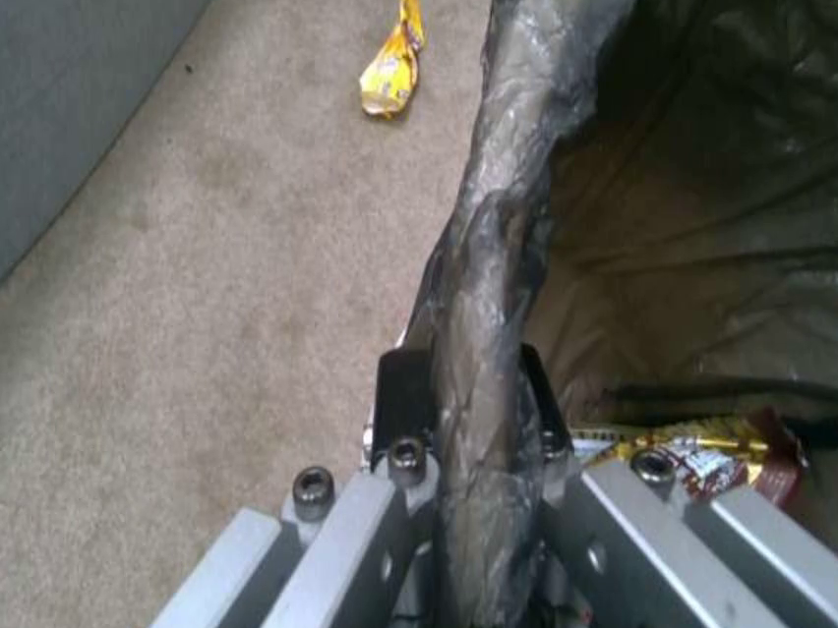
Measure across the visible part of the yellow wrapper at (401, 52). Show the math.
True size: about 16.4 cm
Edges: (371, 114), (420, 15)
Size in pixels = sqrt((420 - 371)^2 + (114 - 15)^2) = 110 px
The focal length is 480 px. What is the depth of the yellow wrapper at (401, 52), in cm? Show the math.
Distance = focal length * true size / size in pixels = 480 * 16.4 / 110 = 71.6 cm
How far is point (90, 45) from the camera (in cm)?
52.2
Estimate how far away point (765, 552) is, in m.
0.077
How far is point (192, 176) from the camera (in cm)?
59.2
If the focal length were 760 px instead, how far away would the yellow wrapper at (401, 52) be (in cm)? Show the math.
Distance = focal length * true size / size in pixels = 760 * 16.4 / 110 = 113.3 cm
